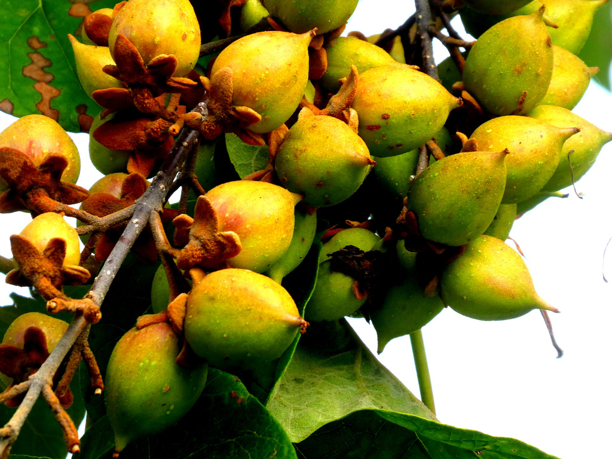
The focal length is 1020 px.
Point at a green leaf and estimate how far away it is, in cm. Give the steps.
Location: (246, 155)
Opposite edges: (225, 141), (265, 168)
Apparent span = sqrt((265 - 225)^2 + (168 - 141)^2) = 48 px
Physical span: about 1.6 cm
Depth = focal length * physical span / apparent span = 1020 * 1.6 / 48 = 34.0 cm
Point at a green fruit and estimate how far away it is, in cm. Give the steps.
Location: (149, 383)
Opposite edges: (118, 452), (169, 325)
Apparent span = sqrt((169 - 118)^2 + (452 - 325)^2) = 137 px
Physical span: about 3.8 cm
Depth = focal length * physical span / apparent span = 1020 * 3.8 / 137 = 28.3 cm
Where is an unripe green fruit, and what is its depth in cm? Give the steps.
Location: (239, 320)
Opposite edges: (186, 314), (302, 323)
Apparent span = sqrt((302 - 186)^2 + (323 - 314)^2) = 116 px
Physical span: about 3.1 cm
Depth = focal length * physical span / apparent span = 1020 * 3.1 / 116 = 27.3 cm
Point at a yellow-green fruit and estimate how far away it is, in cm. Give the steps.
Location: (490, 282)
Opposite edges: (443, 270), (557, 310)
Apparent span = sqrt((557 - 443)^2 + (310 - 270)^2) = 121 px
Physical span: about 3.8 cm
Depth = focal length * physical span / apparent span = 1020 * 3.8 / 121 = 32.0 cm
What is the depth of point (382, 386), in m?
0.373
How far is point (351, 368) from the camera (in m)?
0.375
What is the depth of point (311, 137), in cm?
30.4
